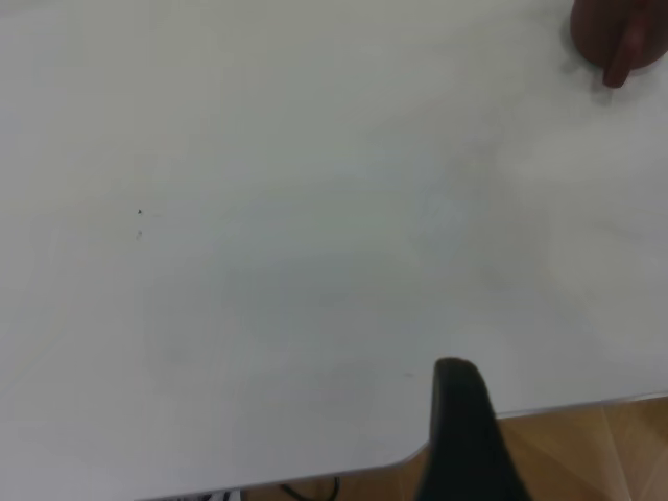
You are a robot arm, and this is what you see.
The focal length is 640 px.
Prompt: Depth of the surface at <475, 444> from the viewer? Roughly is fine.
Response: About 0.09 m.

Prompt: What depth would a depth sensor at the camera report for the surface at <167, 241>? Roughly is fine.
Response: About 0.55 m.

Prompt: is the camera less than 0.2 m away from the surface at <112, 362>
(yes/no)
Response: No.

Prompt: between the surface at <455, 285> and the surface at <370, 88> which is further from camera
Response: The surface at <370, 88>.

Prompt: Does the cup near <616, 37> fall at a range of less than 1 m from the camera? (yes/no)
Response: Yes.

Prompt: From the viewpoint of this shot, is the surface at <195, 318> under 0.27 m away? (yes/no)
Response: No.

Prompt: Checking: how far is the surface at <628, 227> from my camera right now? Roughly is fine.
Response: About 0.53 m.

